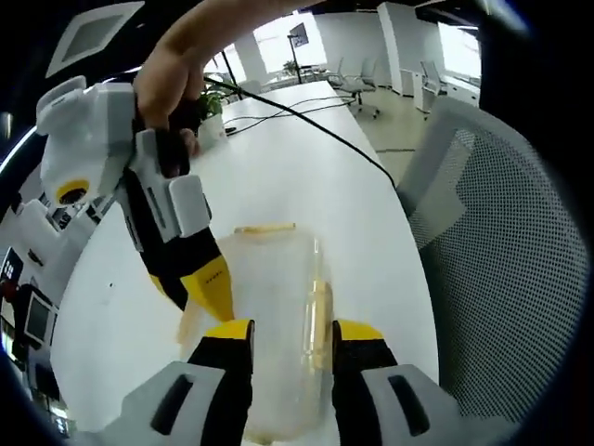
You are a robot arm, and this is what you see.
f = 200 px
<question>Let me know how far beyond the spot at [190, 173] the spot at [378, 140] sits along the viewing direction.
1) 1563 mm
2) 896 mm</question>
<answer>1)</answer>
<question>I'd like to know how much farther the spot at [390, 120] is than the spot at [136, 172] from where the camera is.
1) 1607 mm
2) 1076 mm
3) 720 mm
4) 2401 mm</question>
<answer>4)</answer>
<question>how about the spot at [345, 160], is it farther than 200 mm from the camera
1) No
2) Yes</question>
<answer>2)</answer>
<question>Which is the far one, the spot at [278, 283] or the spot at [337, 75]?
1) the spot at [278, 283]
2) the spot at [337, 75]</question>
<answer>2)</answer>
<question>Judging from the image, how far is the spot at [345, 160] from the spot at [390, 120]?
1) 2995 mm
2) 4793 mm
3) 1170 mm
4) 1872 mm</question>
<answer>1)</answer>
